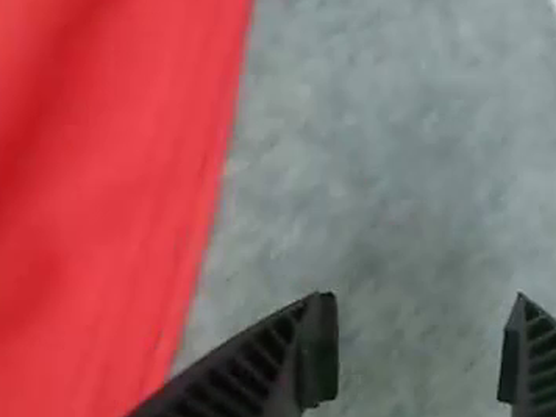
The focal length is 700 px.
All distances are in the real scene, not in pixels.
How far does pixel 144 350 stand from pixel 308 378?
0.09 m

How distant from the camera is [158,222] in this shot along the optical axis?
0.677 feet

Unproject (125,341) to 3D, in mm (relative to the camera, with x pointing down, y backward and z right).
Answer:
(36, -202, -41)

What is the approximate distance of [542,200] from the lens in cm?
26.6

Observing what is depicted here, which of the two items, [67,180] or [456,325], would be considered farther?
[456,325]

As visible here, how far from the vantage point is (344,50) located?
232mm

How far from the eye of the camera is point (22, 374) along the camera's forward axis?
192 millimetres

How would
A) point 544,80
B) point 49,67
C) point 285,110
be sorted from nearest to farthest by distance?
1. point 49,67
2. point 285,110
3. point 544,80

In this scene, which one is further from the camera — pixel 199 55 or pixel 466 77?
pixel 466 77

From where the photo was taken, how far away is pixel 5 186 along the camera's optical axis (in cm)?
19.1

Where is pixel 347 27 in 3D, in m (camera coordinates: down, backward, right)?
(-0.061, -0.232, 0.023)

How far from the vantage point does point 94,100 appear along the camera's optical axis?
20.2cm

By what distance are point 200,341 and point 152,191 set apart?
0.05 metres

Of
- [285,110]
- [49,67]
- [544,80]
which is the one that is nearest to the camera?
[49,67]

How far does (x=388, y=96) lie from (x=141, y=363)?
0.12 metres

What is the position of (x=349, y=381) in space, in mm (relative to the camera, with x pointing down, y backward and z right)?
(57, -232, 23)

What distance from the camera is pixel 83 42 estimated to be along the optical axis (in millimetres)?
200

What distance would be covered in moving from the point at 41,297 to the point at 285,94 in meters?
0.09

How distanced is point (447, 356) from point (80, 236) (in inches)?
5.12

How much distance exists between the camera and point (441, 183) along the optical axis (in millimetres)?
248

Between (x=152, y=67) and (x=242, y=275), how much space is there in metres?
0.07

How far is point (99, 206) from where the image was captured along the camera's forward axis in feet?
0.66

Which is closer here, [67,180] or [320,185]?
[67,180]
